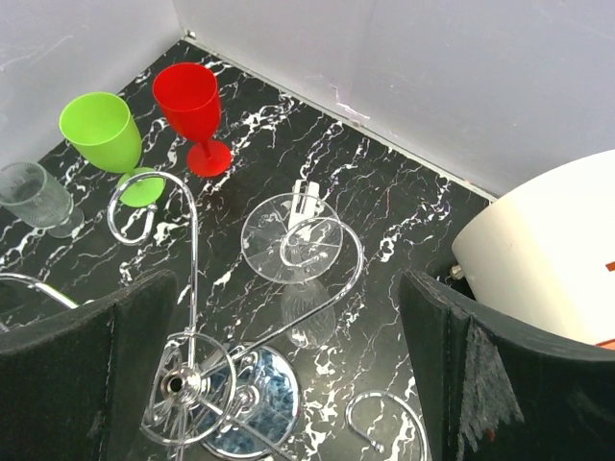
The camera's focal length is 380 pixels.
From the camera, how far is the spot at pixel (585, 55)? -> 43.4 cm
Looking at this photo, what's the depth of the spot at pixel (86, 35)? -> 61.6 cm
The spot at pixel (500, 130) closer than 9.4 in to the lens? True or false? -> False
